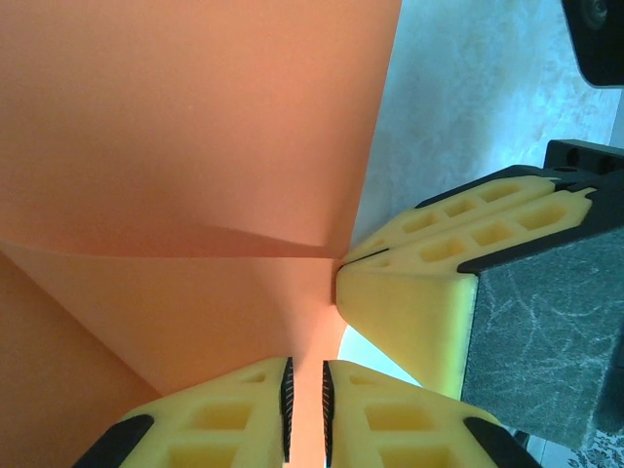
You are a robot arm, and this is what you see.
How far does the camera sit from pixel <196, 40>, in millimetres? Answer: about 73 mm
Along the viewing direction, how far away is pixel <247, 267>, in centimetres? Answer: about 9.4 cm
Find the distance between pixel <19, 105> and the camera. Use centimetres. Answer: about 5.6 cm
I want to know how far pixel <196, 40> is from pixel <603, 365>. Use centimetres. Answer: about 10.8 cm
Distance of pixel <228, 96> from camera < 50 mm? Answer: no
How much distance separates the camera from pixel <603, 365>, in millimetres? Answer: about 82 mm
